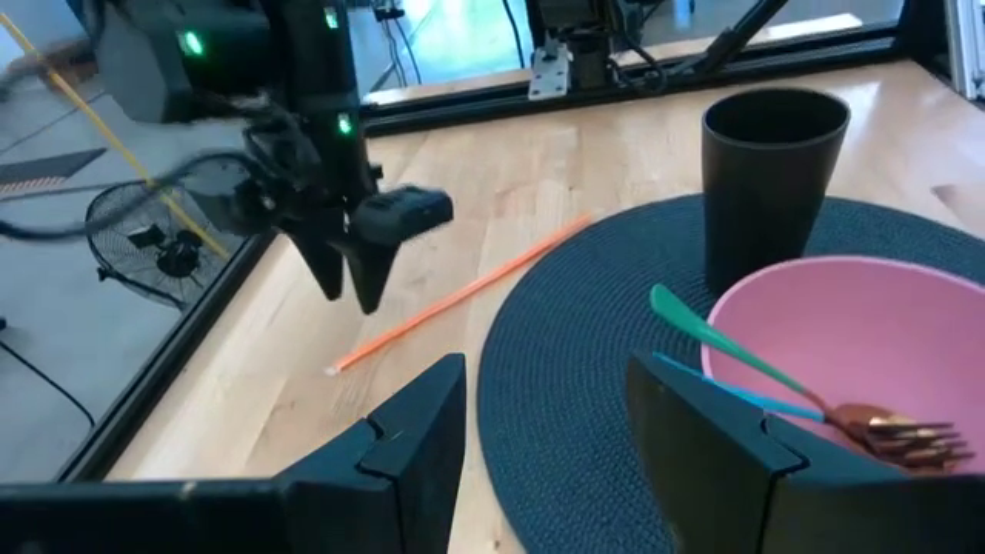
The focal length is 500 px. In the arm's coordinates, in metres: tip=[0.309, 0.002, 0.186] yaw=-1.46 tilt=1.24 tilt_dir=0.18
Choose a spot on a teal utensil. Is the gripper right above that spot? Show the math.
Teal utensil: at (724, 339)
Going straight down, the gripper lands: below the image
Error right in the image ≈ 0.085 m
Error up in the image ≈ 0.104 m
Image right, in the arm's axes = (cos(yaw), sin(yaw)) = (cos(-1.46), sin(-1.46)) = (0.111, -0.994)
Image up, in the arm's axes = (-sin(yaw), cos(yaw)) = (0.994, 0.111)
Move = error right × image right + error up × image up = 0.085 × (0.111, -0.994) + 0.104 × (0.994, 0.111) = (0.113, -0.073) m
Goal = tip + move = (0.309, 0.002) + (0.113, -0.073) = (0.422, -0.071) m
Distance to move = √(0.113² + (-0.073)²) = 0.135 m
Lined up (within 0.02 m)? 0.135 ≥ 0.02, so no
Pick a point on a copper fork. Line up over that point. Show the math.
Copper fork: at (884, 439)
Going straight down, the gripper lands: below the image
Error right in the image ≈ 0.157 m
Error up in the image ≈ 0.072 m
Image right, in the arm's axes = (cos(yaw), sin(yaw)) = (cos(-1.46), sin(-1.46)) = (0.111, -0.994)
Image up, in the arm's axes = (-sin(yaw), cos(yaw)) = (0.994, 0.111)
Move = error right × image right + error up × image up = 0.157 × (0.111, -0.994) + 0.072 × (0.994, 0.111) = (0.089, -0.148) m
Goal = tip + move = (0.309, 0.002) + (0.089, -0.148) = (0.398, -0.146) m
Distance to move = √(0.089² + (-0.148)²) = 0.173 m
Lined up already (within 0.02 m)? 0.173 ≥ 0.02, so no
